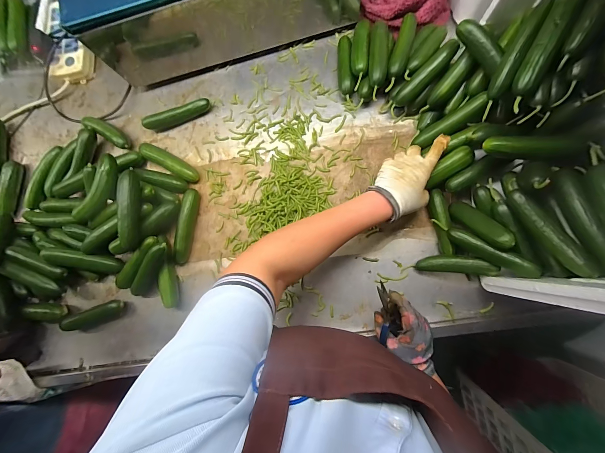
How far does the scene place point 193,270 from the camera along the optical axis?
527mm

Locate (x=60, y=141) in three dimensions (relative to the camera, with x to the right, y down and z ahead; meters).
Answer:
(-0.541, -0.190, 0.595)

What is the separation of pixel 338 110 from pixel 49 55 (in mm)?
626

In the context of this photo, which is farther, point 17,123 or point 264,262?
point 17,123

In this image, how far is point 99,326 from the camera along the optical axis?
530mm

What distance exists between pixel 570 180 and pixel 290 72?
50.0cm

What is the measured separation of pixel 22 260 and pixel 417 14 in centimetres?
84.7

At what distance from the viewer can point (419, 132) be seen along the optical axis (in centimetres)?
48.5

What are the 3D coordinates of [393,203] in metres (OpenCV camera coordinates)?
(0.132, -0.034, 0.387)

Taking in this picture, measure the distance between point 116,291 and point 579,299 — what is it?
2.355 ft

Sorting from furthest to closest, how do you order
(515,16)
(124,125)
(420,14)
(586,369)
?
1. (586,369)
2. (124,125)
3. (420,14)
4. (515,16)

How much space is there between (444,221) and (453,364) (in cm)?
95.4

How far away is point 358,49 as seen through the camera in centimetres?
49.0

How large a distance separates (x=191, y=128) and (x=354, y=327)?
0.517m

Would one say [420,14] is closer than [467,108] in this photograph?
No

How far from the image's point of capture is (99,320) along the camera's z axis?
0.524 m

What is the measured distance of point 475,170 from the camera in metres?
0.429

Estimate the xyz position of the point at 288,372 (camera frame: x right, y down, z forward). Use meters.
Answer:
(-0.012, 0.123, 0.224)

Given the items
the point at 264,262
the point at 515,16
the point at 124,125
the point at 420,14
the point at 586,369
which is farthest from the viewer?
the point at 586,369

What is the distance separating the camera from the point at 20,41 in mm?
572

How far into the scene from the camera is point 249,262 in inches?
12.57

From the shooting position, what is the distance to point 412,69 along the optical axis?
46.5 cm
